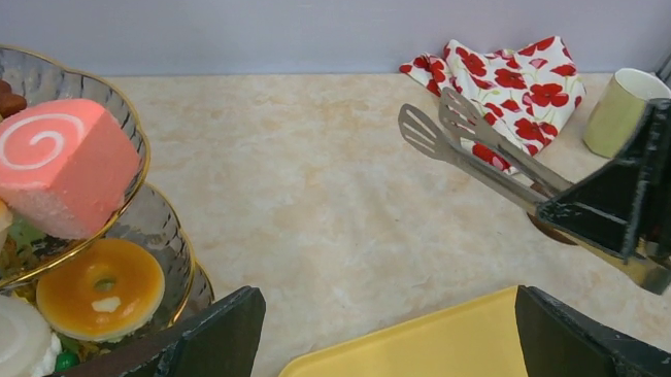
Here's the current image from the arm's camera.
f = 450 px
The pale-yellow mug is the target; the vertical direction the orange tart needs to travel in the image is up.
Sliding the orange tart over to the pink swirl roll would move it in the image in this vertical direction: up.
To be in the horizontal centre of the wrist-camera image, the pink swirl roll would need to be nudged to the right.
The side of the image the pink swirl roll must move toward to reach the pale-yellow mug is the right.
Measured against the pale-yellow mug, the orange tart falls to the left in the image.
toward the orange tart, the camera-relative depth direction for the pink swirl roll: farther
versus the pink swirl roll, the pale-yellow mug in camera depth: farther
